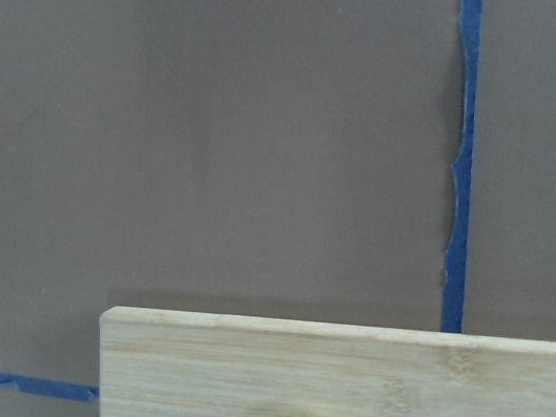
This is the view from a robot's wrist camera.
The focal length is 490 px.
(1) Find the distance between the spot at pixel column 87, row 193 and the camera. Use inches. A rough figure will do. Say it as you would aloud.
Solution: eleven inches
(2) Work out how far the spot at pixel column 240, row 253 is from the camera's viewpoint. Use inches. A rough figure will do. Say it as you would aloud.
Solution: ten inches
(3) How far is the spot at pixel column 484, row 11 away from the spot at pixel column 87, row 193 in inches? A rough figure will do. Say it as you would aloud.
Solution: nine inches
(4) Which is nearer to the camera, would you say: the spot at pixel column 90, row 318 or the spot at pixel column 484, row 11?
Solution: the spot at pixel column 484, row 11
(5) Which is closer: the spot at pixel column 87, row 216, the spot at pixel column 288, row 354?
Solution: the spot at pixel column 288, row 354
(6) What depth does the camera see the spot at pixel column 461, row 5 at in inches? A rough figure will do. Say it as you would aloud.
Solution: nine inches
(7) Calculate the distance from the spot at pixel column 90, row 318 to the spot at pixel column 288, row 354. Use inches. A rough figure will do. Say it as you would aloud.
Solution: five inches
